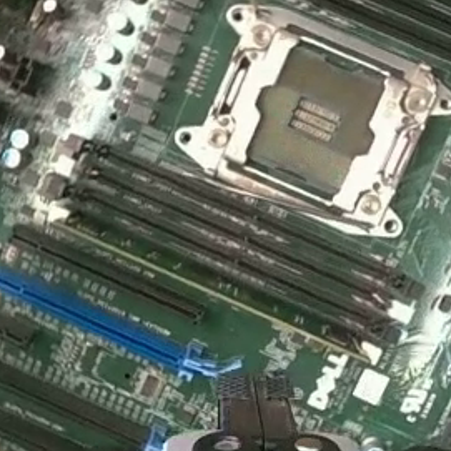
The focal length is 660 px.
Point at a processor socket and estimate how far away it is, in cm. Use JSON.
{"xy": [320, 115], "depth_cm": 27.7}
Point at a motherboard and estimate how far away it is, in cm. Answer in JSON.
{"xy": [248, 140], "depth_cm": 27.5}
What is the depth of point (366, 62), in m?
0.271
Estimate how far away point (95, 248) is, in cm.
28.8
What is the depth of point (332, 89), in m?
0.276
